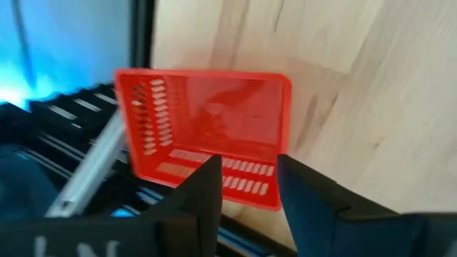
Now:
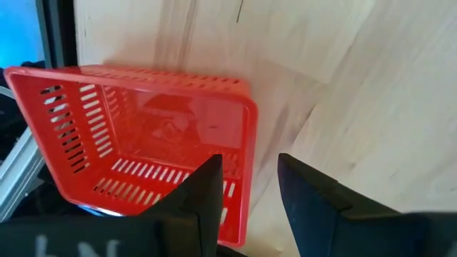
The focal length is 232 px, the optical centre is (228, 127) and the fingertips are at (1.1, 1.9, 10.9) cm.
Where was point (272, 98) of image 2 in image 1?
[304, 90]
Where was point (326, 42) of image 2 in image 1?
[344, 40]
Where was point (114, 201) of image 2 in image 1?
[175, 179]
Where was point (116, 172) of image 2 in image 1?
[174, 158]
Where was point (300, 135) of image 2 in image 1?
[328, 119]
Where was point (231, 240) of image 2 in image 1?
[270, 204]
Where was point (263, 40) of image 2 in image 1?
[295, 43]
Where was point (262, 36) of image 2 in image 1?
[294, 40]
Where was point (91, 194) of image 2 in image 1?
[157, 173]
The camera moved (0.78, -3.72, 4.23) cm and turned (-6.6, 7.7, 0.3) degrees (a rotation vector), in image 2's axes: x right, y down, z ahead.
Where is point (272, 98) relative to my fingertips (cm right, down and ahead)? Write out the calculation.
Same point in image 1: (304, 90)
Lens distortion: small
With the camera's turn undone = (304, 90) rotated by (6.6, -7.7, -0.3) degrees = (272, 63)
Disparity in y = 63 - 98 = -35 px
Pixels from centre = 63 - 127 = -64 px
Depth = (focal length · move down - pixels from centre · move ahead) / disparity = (232 · (-3.72) - (-64) · 4.23) / (-35) = (-863.04 - (-270.72)) / (-35) = -592.32 / (-35) = 16.9 cm
Right of the camera = (x - centre x) · depth / focal length = (272 - 228) · 16.9 / 232 = 3.2 cm
Down from the camera = (y - centre y) · depth / focal length = (98 - 127) · 16.9 / 232 = -2.1 cm
From the fingertips = (right, down, depth) - fingertips = (3.2, -2.1, 16.9) - (1.1, 1.9, 10.9) = (2.1, -4.0, 6.0) cm
Would closing now pinch that exact spot? no
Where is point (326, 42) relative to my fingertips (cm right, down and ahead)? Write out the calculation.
Same point in image 1: (344, 40)
Lens distortion: small
With the camera's turn undone = (344, 40) rotated by (6.6, -7.7, -0.3) degrees = (311, 13)
Disparity in y = 13 - 42 = -29 px
Pixels from centre = 13 - 127 = -114 px
Depth = (focal length · move down - pixels from centre · move ahead) / disparity = (232 · (-3.72) - (-114) · 4.23) / (-29) = (-863.04 - (-482.22)) / (-29) = -380.82 / (-29) = 13.1 cm
Right of the camera = (x - centre x) · depth / focal length = (326 - 228) · 13.1 / 232 = 5.5 cm
Down from the camera = (y - centre y) · depth / focal length = (42 - 127) · 13.1 / 232 = -4.8 cm
From the fingertips = (right, down, depth) - fingertips = (5.5, -4.8, 13.1) - (1.1, 1.9, 10.9) = (4.4, -6.7, 2.2) cm
Would closing now pinch that exact spot? no
